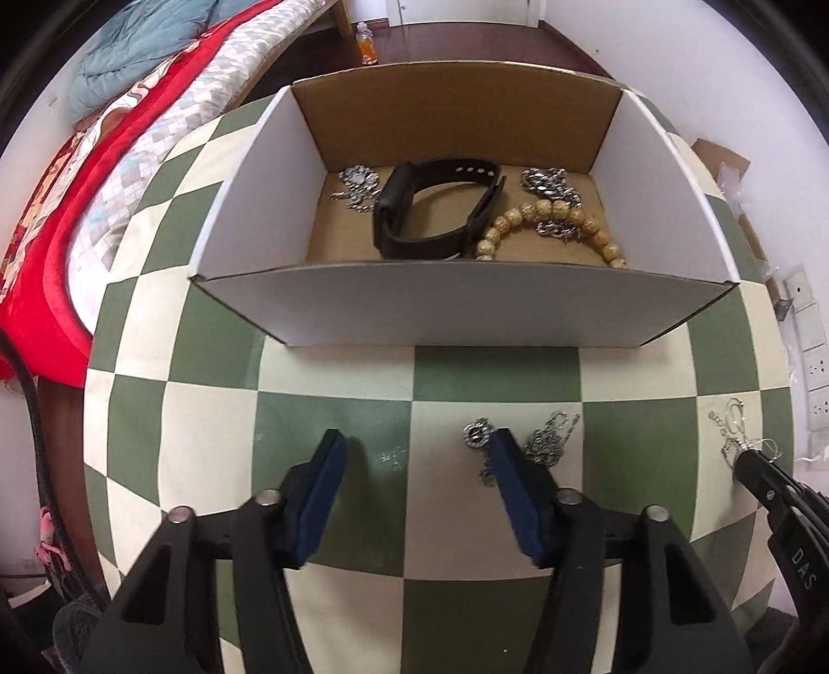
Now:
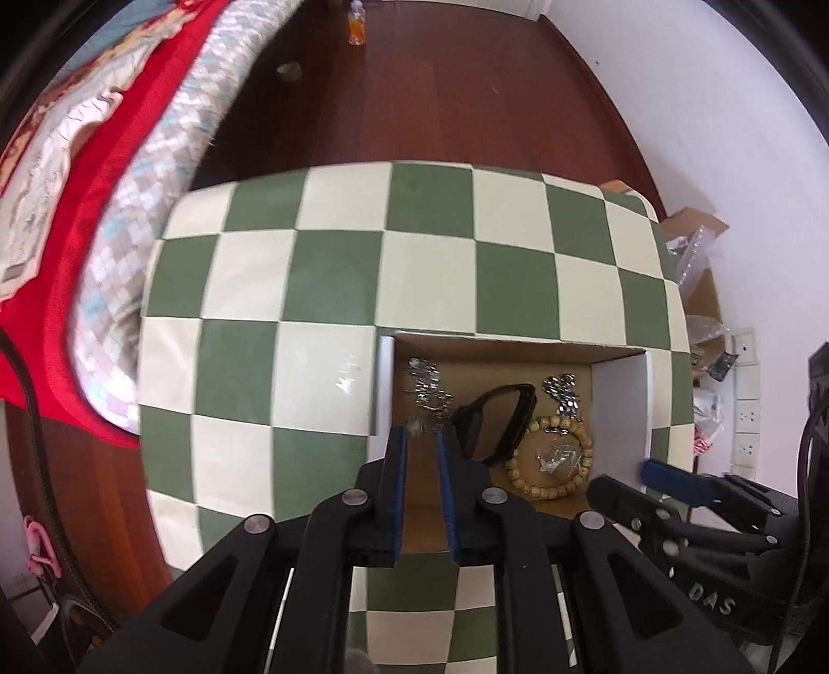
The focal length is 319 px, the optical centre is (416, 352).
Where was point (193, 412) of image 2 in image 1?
[140, 274]
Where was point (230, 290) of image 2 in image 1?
[201, 171]
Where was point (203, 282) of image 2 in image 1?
[183, 175]
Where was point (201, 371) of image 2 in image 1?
[158, 237]
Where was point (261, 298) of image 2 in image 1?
[223, 167]
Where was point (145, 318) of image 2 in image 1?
[132, 216]
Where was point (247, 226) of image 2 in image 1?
[227, 131]
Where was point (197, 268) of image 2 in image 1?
[181, 168]
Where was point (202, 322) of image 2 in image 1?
[172, 200]
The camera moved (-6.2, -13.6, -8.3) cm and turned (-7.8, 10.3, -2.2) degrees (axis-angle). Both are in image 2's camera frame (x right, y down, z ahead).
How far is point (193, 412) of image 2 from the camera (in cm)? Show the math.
Match in image 1: (140, 274)
Lens distortion: too large to triangulate
Depth ≈ 20.3 cm
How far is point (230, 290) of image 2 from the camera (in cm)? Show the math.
Match in image 1: (201, 171)
Lens distortion: too large to triangulate
Depth ≈ 21.9 cm
